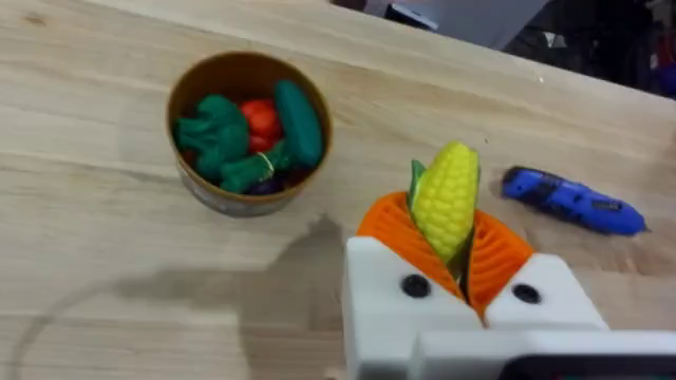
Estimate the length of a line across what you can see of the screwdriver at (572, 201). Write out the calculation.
True span ≈ 20.8 cm
Opposite edges: (503, 177), (646, 228)
Apparent span = √((646 − 503)² + (228 − 177)²) = 152 px
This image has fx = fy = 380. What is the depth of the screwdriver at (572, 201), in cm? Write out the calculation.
Depth = focal length × true span / apparent span = 380 × 20.8 / 152 = 52.0 cm
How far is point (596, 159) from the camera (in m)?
0.581
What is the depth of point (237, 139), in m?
0.320
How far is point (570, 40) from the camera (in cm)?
180.1
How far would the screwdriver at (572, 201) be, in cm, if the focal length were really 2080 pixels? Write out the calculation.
Depth = focal length × true span / apparent span = 2080 × 20.8 / 152 = 284.6 cm
